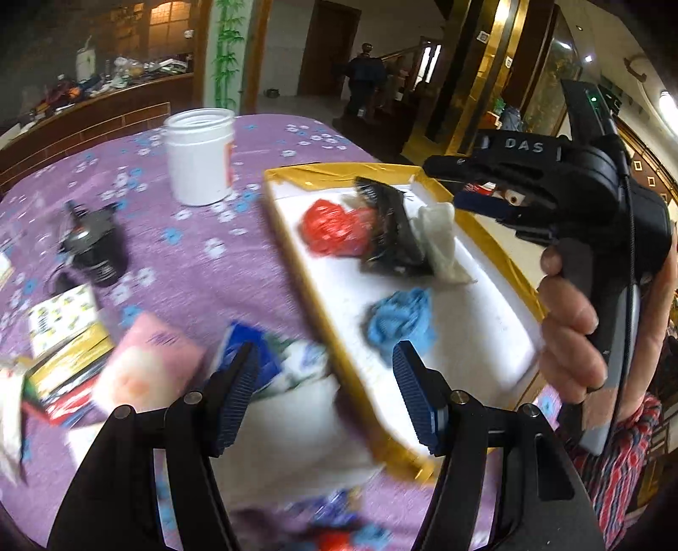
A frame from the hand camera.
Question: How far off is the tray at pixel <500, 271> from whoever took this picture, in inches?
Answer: 10.1 in

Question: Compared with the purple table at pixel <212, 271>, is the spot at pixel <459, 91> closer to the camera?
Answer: no

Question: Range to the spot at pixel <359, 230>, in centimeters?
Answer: 24.0 cm

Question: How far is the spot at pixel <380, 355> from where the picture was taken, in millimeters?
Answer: 194 mm

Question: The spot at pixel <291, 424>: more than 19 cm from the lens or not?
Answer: no

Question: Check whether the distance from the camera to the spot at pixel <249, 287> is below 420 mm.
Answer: yes

